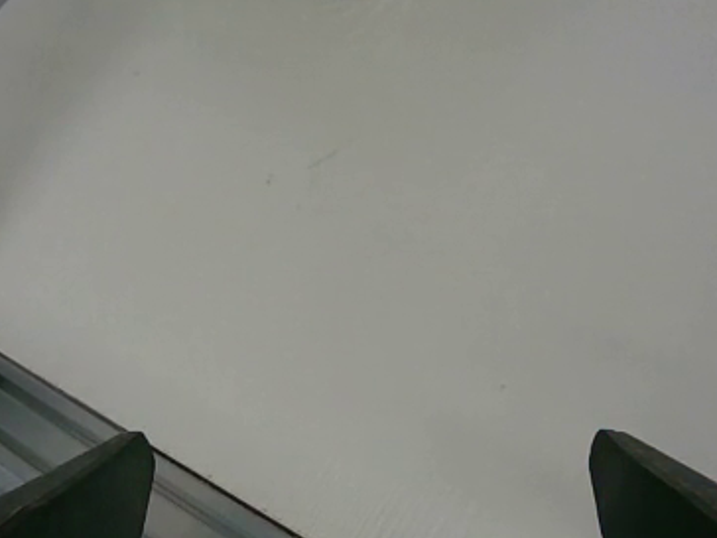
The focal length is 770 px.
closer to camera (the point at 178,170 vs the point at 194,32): The point at 178,170.
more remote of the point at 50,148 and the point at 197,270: The point at 50,148.
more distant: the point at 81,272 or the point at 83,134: The point at 83,134.
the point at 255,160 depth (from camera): 0.59 m.
